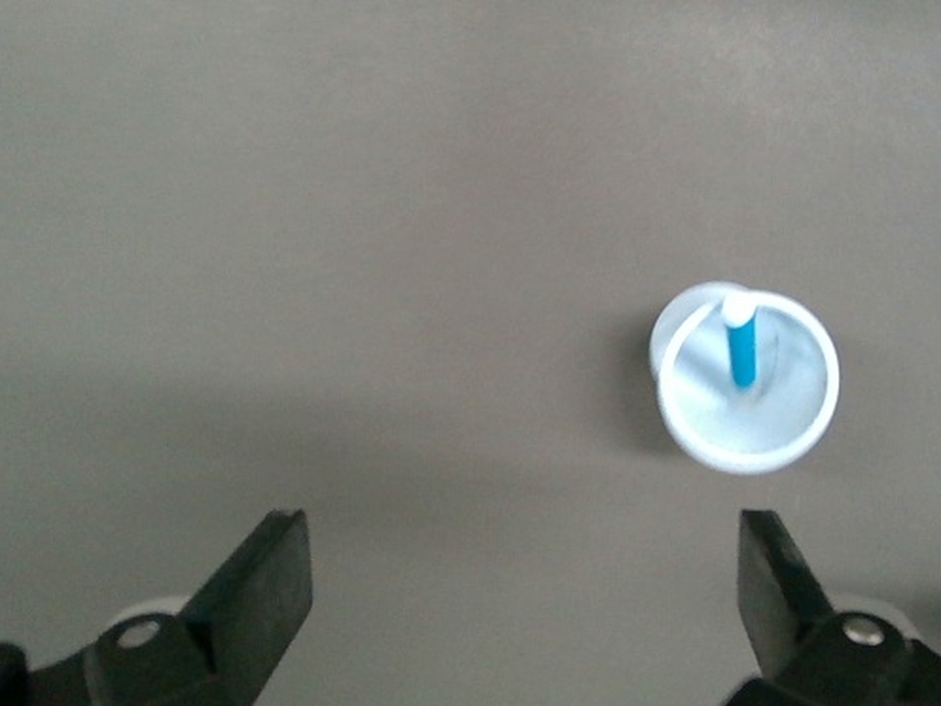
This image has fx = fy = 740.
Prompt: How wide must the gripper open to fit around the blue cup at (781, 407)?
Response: Something like 9.3cm.

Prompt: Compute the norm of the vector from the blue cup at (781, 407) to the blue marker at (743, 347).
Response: It comes to 5.4cm.

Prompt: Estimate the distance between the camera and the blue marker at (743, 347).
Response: Looks like 37.6cm.

